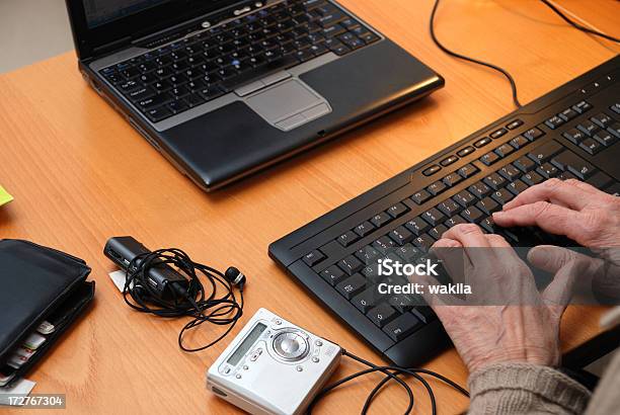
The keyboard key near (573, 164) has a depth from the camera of 93.5 cm.
